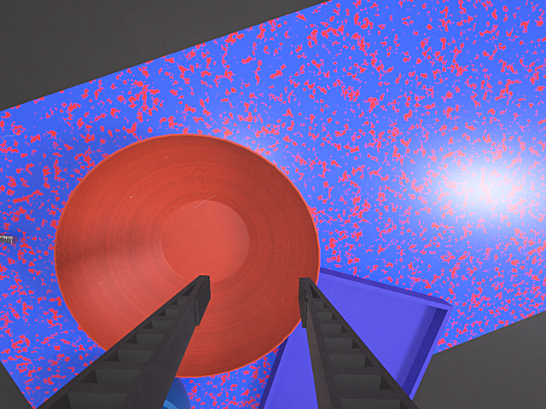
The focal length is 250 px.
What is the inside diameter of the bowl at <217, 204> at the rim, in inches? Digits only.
6.5

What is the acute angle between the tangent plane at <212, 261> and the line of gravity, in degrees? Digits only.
90

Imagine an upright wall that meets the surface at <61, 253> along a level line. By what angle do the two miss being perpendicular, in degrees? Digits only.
75

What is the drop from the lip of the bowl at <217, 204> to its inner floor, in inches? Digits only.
1.9

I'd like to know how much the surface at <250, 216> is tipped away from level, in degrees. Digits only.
33

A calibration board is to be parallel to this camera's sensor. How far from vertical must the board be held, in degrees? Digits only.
78

